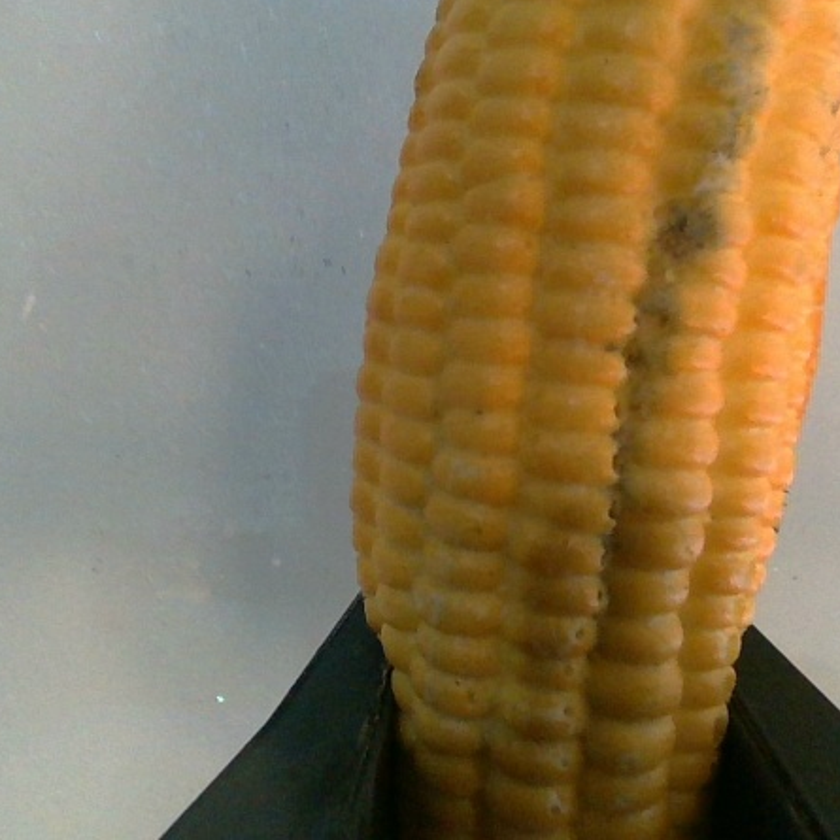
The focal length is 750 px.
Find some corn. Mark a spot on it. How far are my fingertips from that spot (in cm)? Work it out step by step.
Where the fingertips would meet: pixel (529, 564), depth ≈ 10.0 cm
Corn: pixel (597, 287), depth ≈ 6.0 cm
Ahead = object depth − fingertip depth = 6.0 − 10.0 = -4.0 cm
Right of the fingertips ≈ 0.2 cm
Down from the fingertips ≈ -3.1 cm
Total distance = √(ahead² + right² + down²) = √((-4.0)² + 0.2² + (-3.1)²) = 5.1 cm
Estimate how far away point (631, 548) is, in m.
0.06
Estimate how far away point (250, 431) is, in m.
0.15
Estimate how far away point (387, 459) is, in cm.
6.8
